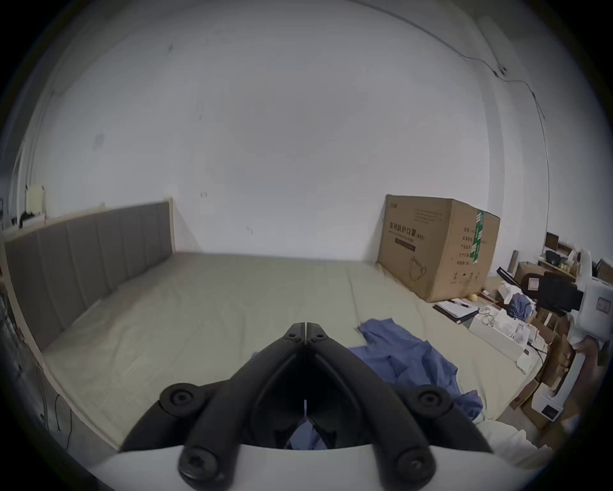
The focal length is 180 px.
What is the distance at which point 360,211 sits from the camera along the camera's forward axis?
1.206 m

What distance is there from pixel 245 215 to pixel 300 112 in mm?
777

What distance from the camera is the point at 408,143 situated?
1.098 meters

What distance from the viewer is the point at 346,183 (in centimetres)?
114.2

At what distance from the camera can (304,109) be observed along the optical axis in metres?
0.973

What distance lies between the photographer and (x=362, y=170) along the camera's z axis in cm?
112.9

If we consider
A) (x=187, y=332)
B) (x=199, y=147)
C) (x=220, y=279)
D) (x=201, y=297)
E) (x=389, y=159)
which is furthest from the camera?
(x=389, y=159)

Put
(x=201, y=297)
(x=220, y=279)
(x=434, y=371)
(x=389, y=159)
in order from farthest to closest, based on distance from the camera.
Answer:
(x=389, y=159), (x=220, y=279), (x=201, y=297), (x=434, y=371)

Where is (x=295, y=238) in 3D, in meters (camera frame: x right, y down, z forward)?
(-0.075, -0.053, 1.203)

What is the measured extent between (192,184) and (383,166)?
132.0cm

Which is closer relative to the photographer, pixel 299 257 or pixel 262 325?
pixel 262 325

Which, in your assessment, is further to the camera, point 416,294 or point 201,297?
point 416,294

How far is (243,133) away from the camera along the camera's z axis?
976 mm

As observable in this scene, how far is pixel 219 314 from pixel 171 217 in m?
0.923

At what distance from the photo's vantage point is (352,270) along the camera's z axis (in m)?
1.068

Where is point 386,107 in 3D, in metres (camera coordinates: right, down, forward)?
(0.588, -1.031, 1.006)

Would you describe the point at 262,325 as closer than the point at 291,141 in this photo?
Yes

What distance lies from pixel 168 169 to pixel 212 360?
126.0 centimetres

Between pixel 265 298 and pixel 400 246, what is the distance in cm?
82.8

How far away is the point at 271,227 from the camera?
116.5 cm

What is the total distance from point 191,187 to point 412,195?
1609mm

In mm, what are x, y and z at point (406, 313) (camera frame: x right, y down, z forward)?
(405, 274, 635)

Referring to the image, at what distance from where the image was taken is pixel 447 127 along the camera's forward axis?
106.8 centimetres
